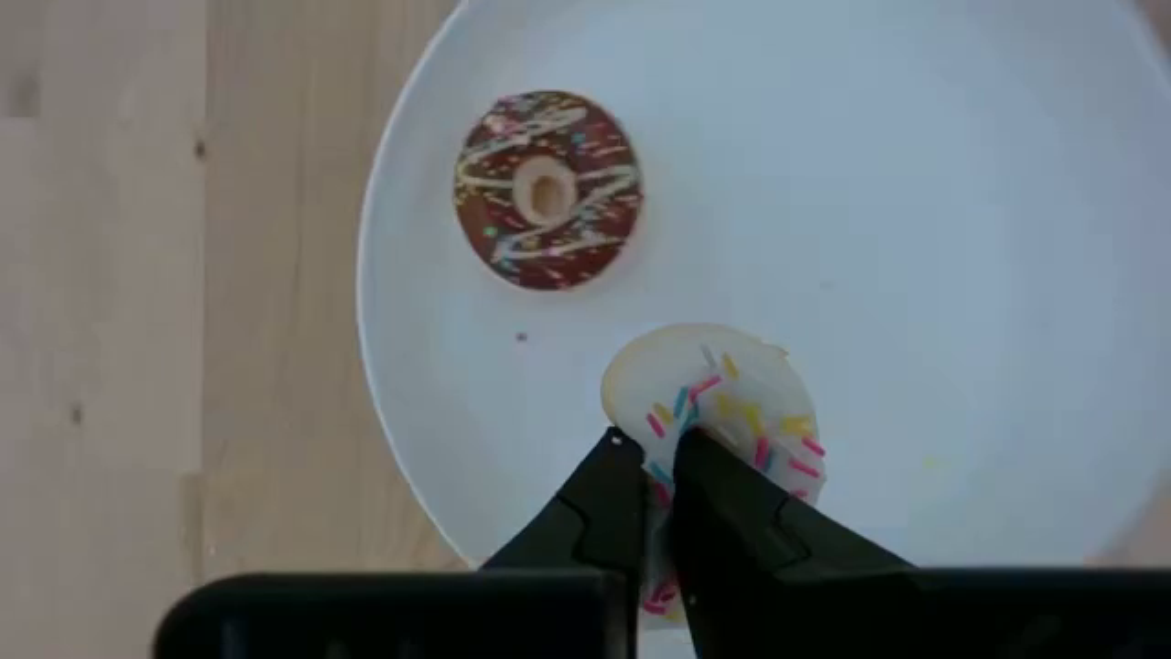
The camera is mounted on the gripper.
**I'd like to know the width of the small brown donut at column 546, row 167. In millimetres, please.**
44

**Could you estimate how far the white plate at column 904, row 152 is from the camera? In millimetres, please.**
148

